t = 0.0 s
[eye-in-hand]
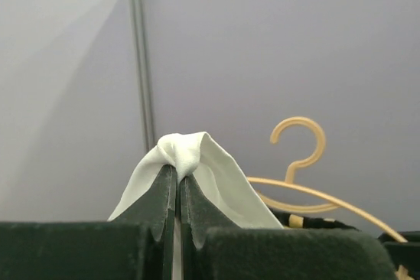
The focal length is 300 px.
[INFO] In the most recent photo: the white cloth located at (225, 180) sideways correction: Right by 0.025 metres.
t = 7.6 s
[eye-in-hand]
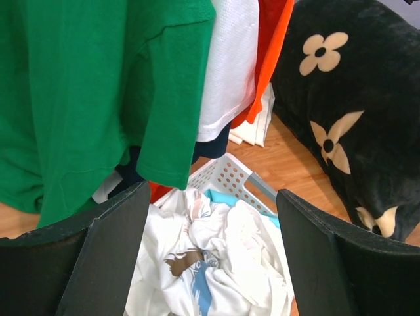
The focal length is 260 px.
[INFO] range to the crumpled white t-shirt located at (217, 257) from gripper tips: 0.189 metres.
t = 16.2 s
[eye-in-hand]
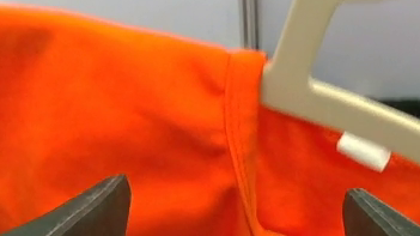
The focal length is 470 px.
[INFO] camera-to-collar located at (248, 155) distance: 0.192 metres.
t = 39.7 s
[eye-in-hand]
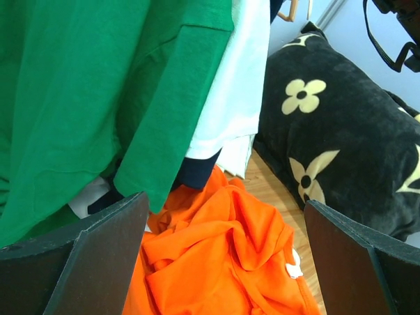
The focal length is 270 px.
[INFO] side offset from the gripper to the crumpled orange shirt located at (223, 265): Left by 0.004 metres.
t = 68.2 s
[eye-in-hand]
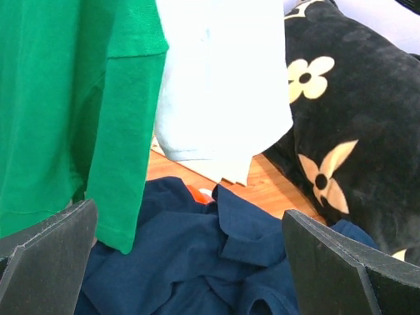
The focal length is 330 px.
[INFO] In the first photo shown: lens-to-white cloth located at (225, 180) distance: 0.161 metres.
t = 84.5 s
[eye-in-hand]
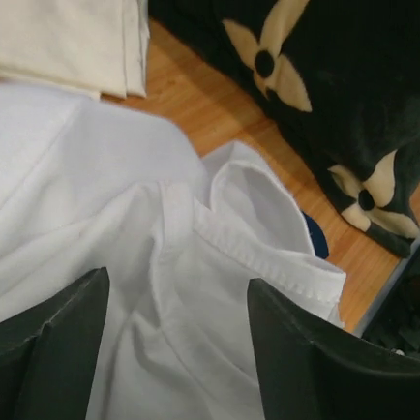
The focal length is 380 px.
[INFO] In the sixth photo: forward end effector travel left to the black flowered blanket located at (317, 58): 0.322 metres.
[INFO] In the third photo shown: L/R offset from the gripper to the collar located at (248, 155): Right by 0.005 metres.
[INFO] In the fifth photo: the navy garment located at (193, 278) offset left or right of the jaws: Right by 0.003 metres.
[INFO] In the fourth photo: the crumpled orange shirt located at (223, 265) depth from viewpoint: 0.307 metres.
